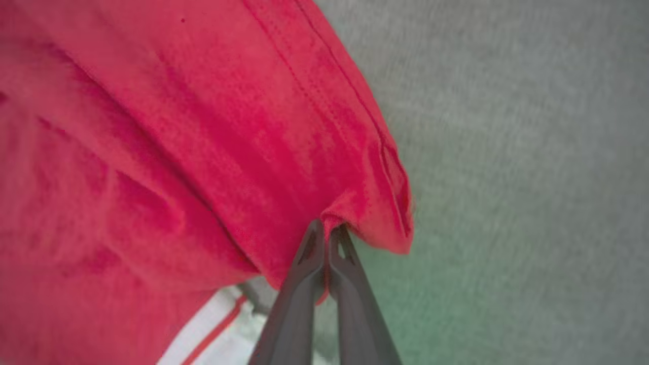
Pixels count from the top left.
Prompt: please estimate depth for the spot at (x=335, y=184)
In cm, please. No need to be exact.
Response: That's 10 cm.

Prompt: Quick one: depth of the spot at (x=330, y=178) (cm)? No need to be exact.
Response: Depth: 10 cm.

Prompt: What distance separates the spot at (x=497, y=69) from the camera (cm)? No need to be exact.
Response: Depth: 11 cm.

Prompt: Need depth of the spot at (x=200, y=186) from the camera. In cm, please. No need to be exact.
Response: Its depth is about 11 cm.

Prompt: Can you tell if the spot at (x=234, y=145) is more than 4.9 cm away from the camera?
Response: yes

